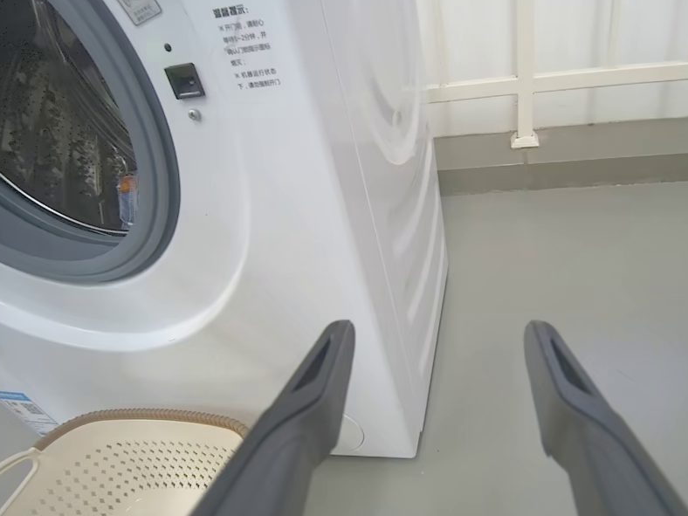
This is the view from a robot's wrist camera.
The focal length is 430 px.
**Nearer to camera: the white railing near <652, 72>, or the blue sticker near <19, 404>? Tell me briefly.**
It's the blue sticker.

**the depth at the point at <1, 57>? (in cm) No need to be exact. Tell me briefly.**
56 centimetres, roughly.

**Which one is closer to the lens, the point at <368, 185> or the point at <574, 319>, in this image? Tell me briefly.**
The nearer one is the point at <368, 185>.

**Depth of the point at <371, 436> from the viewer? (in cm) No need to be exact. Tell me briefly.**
It's 46 centimetres away.

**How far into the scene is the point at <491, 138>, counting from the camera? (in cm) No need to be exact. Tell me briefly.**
The camera is 103 centimetres from the point at <491, 138>.

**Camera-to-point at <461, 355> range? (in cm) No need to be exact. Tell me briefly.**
I'd estimate 59 centimetres.

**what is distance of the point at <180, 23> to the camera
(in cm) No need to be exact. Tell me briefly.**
Somewhere near 27 centimetres.

